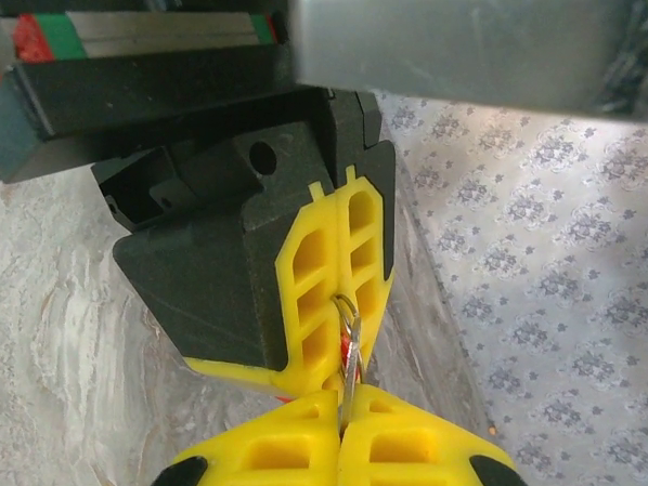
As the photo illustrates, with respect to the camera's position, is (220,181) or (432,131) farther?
(432,131)

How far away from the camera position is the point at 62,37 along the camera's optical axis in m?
0.053

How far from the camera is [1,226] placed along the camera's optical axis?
324 millimetres

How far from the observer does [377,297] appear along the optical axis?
11.8 centimetres

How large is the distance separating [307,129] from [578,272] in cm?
59.4

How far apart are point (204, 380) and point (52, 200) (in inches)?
7.88

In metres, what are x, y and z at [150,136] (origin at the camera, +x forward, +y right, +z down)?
(0.069, -0.028, -0.017)

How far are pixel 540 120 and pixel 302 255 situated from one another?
23.92 inches

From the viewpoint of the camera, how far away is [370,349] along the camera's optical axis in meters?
0.118

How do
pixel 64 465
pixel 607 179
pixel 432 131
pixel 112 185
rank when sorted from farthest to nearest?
pixel 432 131
pixel 607 179
pixel 64 465
pixel 112 185

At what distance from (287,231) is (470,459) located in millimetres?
49

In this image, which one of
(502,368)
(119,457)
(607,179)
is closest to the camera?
(119,457)

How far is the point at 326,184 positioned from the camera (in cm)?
9.0

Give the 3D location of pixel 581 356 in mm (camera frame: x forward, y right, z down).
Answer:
(567, 353, 156)

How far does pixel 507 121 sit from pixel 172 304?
63.3 centimetres

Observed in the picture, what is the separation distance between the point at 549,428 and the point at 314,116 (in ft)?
2.219

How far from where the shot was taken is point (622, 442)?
21.23 inches

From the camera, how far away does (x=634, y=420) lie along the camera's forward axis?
528 mm

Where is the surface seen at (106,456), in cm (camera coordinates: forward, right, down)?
(31.1, -16.1, 15.8)

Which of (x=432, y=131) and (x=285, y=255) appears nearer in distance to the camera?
(x=285, y=255)

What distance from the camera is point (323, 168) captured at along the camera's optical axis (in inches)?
3.56

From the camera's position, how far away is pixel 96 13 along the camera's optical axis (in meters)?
0.056

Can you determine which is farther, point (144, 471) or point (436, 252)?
point (436, 252)
